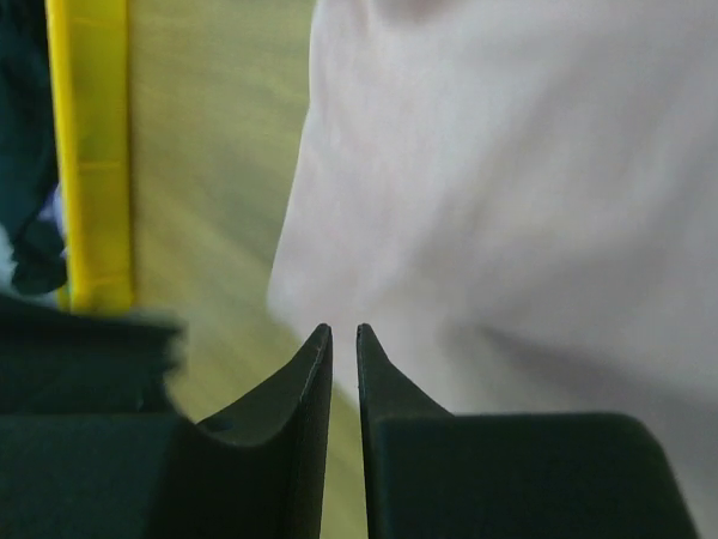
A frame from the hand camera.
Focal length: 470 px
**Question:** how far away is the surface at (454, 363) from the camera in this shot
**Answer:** 19.7 cm

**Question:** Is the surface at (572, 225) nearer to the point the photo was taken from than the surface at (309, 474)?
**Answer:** no

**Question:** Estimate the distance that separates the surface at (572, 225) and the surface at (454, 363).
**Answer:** 7.6 cm

